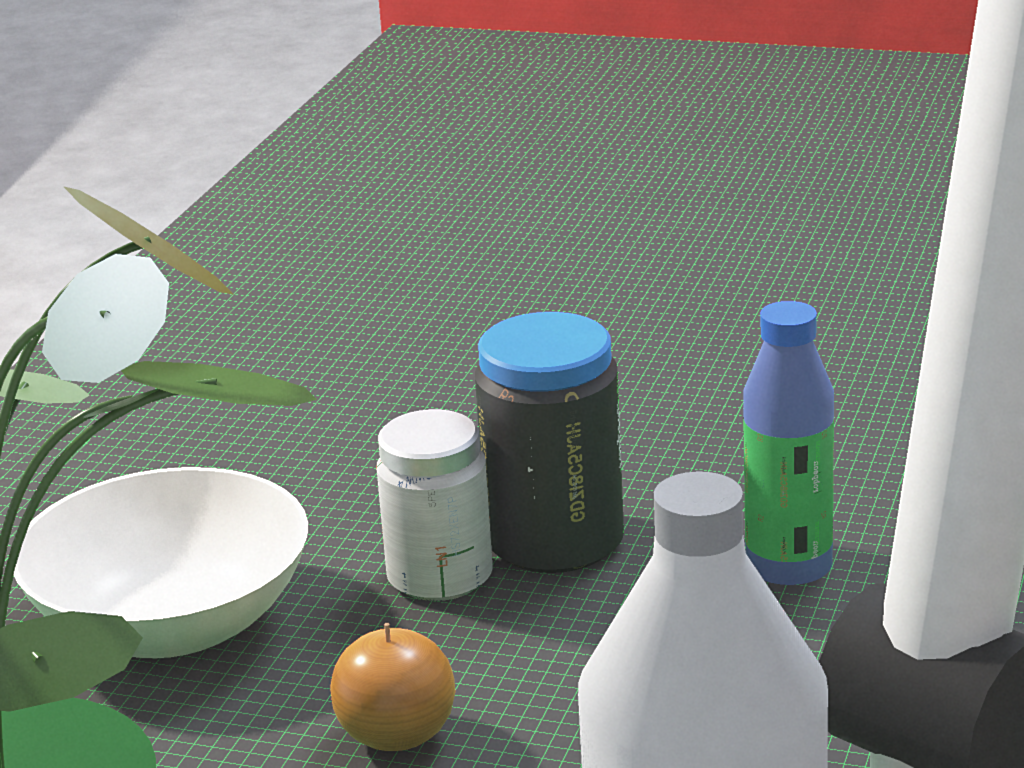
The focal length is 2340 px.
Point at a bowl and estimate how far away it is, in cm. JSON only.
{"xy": [166, 554], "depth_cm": 135.8}
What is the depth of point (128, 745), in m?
1.00
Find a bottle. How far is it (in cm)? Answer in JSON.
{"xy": [789, 451], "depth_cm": 127.5}
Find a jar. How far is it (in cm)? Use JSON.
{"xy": [550, 441], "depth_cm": 129.3}
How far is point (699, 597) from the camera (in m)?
0.79
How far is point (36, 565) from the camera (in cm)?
130.7
